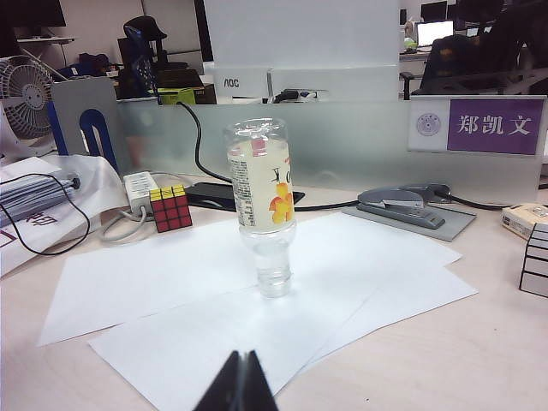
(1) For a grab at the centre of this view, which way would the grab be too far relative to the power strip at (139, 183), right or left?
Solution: Right.
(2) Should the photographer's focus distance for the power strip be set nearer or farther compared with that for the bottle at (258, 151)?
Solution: Farther.
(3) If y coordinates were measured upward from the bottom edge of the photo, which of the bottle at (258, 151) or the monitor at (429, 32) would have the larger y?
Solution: The monitor.
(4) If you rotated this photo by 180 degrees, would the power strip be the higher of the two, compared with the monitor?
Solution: Yes.
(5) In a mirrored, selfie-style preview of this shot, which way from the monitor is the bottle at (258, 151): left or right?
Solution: Right.
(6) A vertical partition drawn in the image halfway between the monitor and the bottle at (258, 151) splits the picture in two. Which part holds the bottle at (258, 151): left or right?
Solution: Left.
